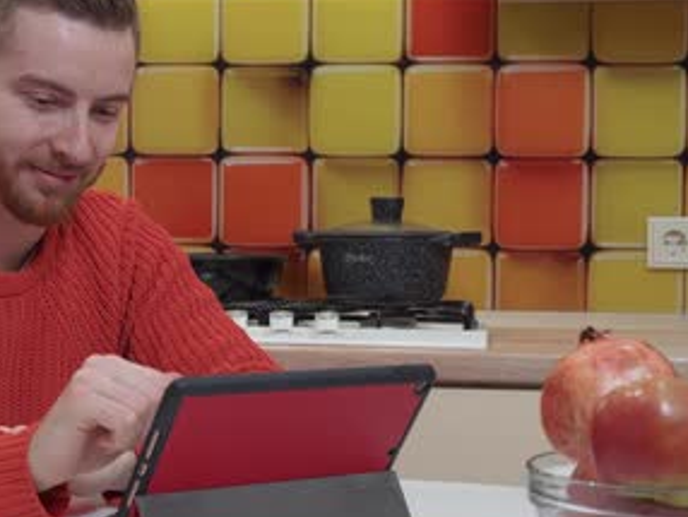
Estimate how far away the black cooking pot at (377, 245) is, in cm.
264.5
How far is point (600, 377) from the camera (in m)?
1.111
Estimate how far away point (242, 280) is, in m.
2.725
